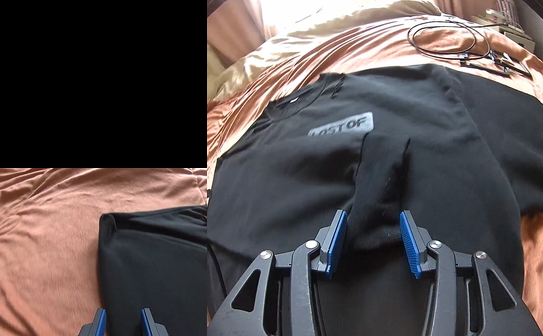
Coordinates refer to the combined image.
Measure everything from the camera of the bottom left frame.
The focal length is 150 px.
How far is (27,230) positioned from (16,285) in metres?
0.092

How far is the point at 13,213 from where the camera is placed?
0.239 m

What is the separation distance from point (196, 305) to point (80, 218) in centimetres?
20.0

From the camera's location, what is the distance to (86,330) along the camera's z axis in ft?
0.283

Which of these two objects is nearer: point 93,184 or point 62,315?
point 62,315

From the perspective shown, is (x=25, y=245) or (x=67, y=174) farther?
(x=67, y=174)

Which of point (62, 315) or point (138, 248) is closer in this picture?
point (62, 315)

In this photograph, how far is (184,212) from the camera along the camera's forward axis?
0.239 metres

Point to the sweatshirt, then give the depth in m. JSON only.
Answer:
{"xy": [191, 276], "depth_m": 0.152}

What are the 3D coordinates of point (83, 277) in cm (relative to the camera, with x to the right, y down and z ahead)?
(-2.3, 2.8, 15.8)

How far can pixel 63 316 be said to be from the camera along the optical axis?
0.425 ft

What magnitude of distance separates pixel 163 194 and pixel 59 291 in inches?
10.89

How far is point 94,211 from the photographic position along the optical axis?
9.13 inches

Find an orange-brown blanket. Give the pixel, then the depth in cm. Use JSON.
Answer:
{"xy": [26, 229], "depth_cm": 20.8}

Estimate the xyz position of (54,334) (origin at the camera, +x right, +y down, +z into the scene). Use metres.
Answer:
(-0.050, 0.075, 0.116)

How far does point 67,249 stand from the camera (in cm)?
18.3

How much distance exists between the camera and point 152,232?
19.8 centimetres

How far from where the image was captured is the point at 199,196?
0.288 m

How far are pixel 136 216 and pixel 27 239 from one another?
0.165m
